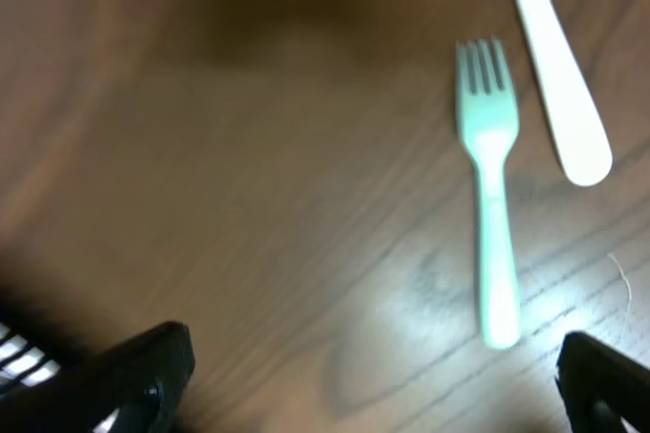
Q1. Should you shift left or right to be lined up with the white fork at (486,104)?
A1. right

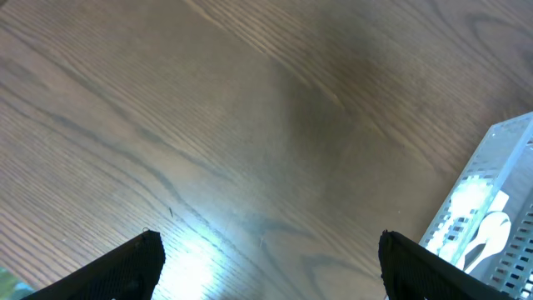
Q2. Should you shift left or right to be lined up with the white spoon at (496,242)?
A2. right

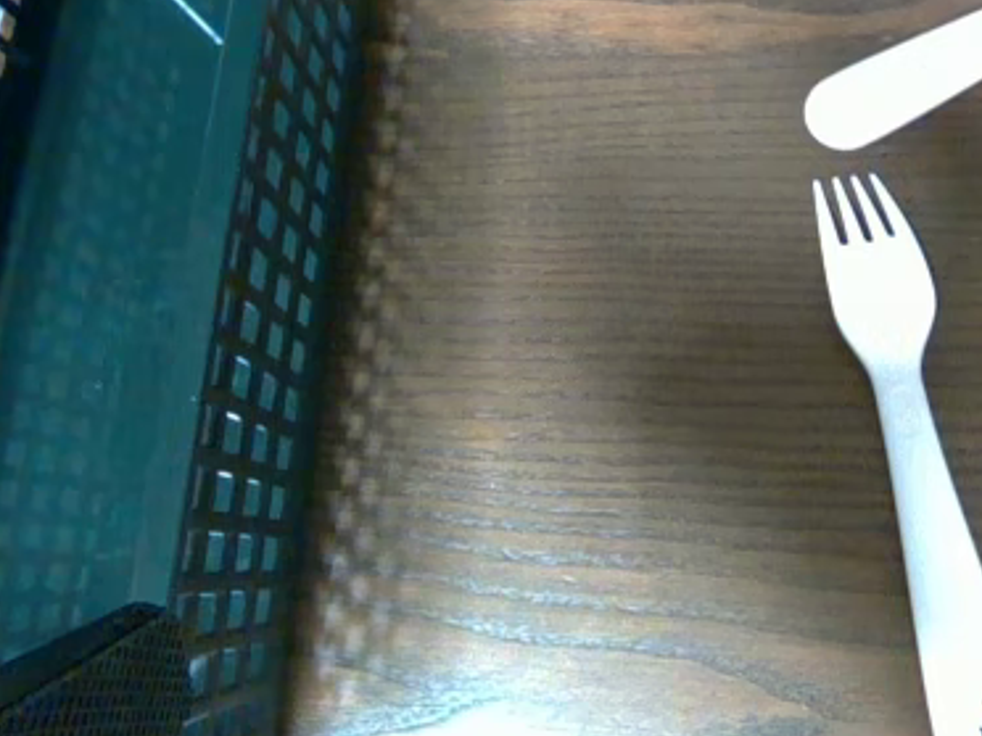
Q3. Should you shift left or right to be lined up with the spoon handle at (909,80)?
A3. right

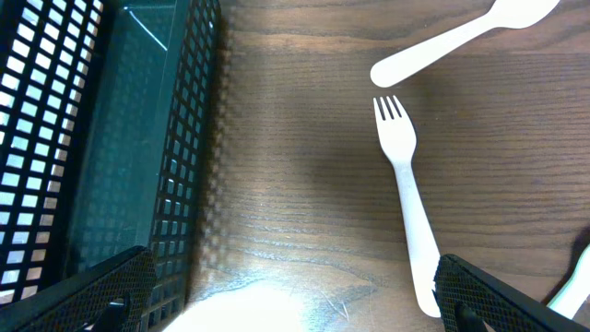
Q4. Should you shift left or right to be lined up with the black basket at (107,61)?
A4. left

